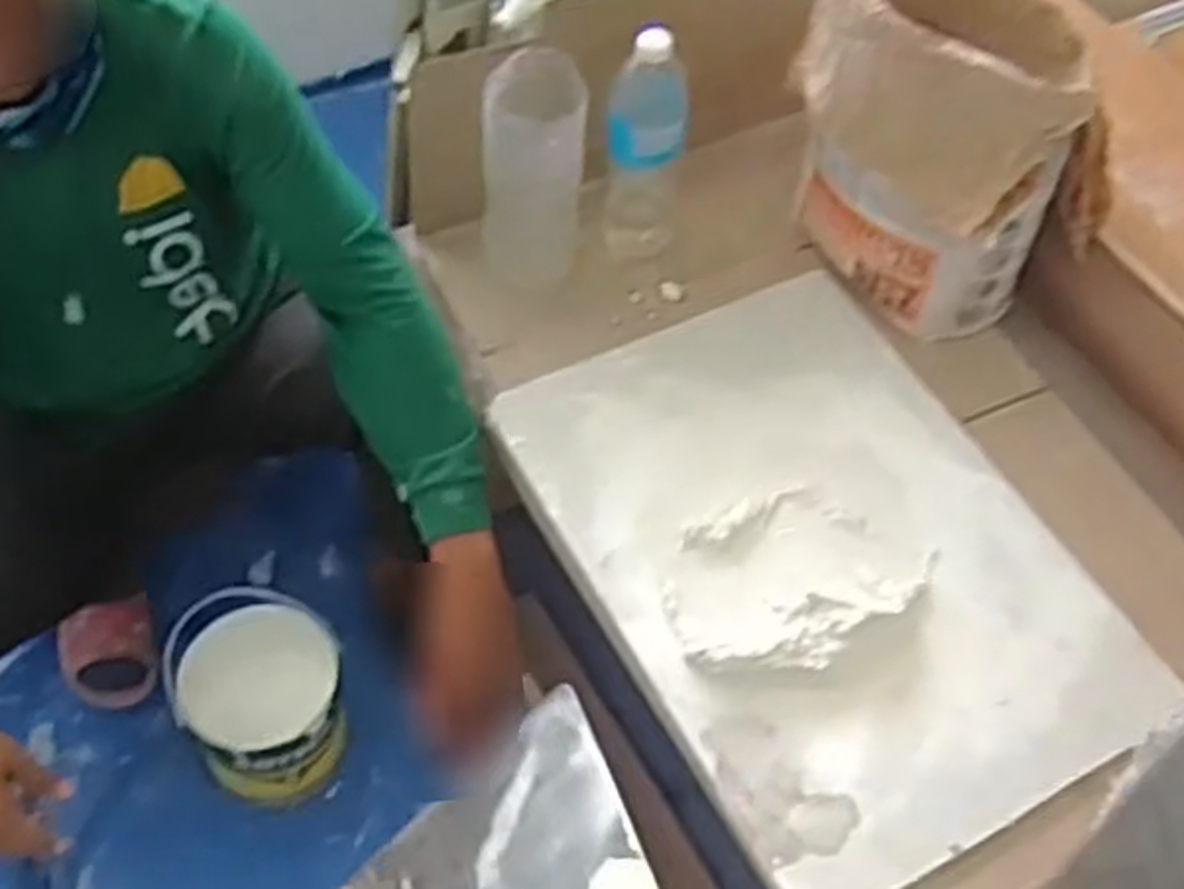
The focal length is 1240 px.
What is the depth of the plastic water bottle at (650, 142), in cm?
124.0
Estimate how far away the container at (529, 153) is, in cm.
120.9
